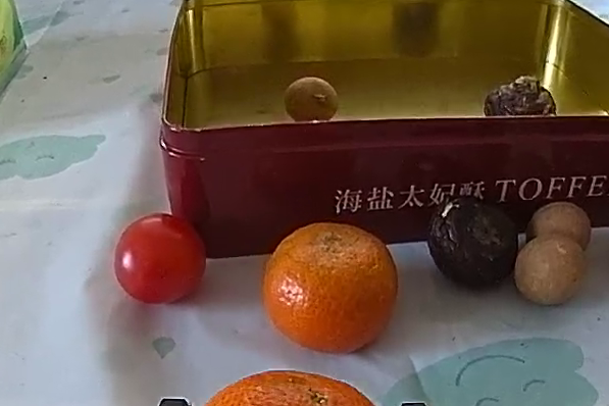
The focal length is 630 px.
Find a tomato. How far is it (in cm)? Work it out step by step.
Location: (160, 257)
Edge pixels: (113, 259), (206, 259)
Apparent span = 206 - 113 = 93 px
True span ~ 3.1 cm
Depth = focal length * true span / apparent span = 630 * 3.1 / 93 = 21.0 cm
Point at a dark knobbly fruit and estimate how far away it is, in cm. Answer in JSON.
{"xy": [520, 98], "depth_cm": 28.6}
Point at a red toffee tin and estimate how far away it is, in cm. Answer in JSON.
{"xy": [442, 174], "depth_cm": 22.0}
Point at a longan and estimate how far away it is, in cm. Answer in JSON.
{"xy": [311, 98], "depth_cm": 29.3}
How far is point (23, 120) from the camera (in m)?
0.328
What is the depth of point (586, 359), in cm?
18.7
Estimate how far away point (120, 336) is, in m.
0.200
